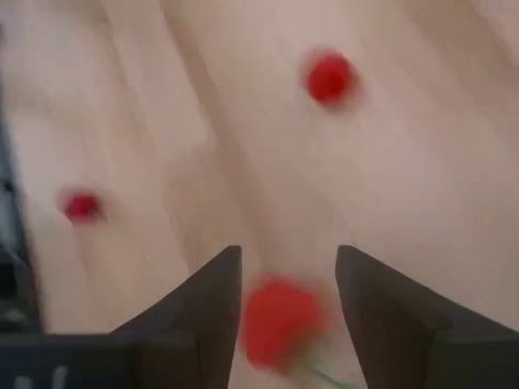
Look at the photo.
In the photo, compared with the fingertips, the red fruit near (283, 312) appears lower.
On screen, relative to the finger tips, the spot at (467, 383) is lower.
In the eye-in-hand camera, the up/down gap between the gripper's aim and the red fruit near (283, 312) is 2.4 inches down.
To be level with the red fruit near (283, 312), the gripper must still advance 1.9 inches.
